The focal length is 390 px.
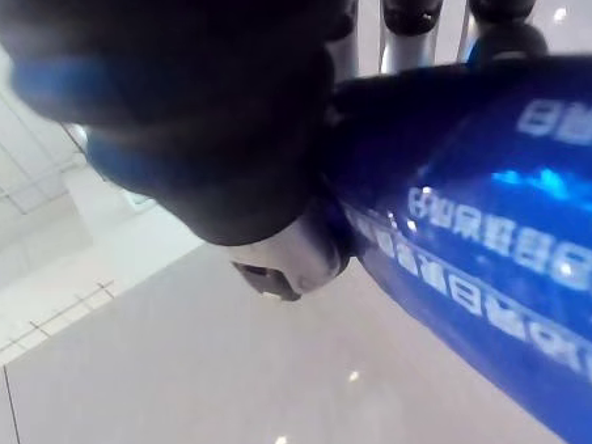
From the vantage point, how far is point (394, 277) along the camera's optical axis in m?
0.079

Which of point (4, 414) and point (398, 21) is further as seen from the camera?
point (4, 414)

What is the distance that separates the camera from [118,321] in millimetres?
808

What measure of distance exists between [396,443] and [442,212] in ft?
2.010

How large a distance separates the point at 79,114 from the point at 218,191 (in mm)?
22

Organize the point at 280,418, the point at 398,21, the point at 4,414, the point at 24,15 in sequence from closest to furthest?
the point at 24,15 → the point at 398,21 → the point at 280,418 → the point at 4,414

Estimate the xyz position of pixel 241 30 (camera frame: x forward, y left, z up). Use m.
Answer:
(0.049, 0.007, 0.024)

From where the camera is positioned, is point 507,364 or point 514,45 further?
point 514,45

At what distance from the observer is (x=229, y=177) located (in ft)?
0.217

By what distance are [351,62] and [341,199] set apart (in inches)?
2.53

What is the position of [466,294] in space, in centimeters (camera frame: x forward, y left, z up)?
(6.2, -2.8, -1.2)

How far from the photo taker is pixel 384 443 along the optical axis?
0.574 metres

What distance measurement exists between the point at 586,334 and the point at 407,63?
11.1cm

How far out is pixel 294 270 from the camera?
0.294 ft

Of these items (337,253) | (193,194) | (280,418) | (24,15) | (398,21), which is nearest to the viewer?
(24,15)

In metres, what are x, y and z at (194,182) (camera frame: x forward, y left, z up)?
(0.065, 0.016, 0.006)

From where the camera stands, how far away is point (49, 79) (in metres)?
0.051

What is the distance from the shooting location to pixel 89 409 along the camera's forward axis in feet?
2.356

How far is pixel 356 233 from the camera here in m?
0.088

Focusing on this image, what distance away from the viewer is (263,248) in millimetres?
84

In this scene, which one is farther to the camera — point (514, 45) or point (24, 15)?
point (514, 45)
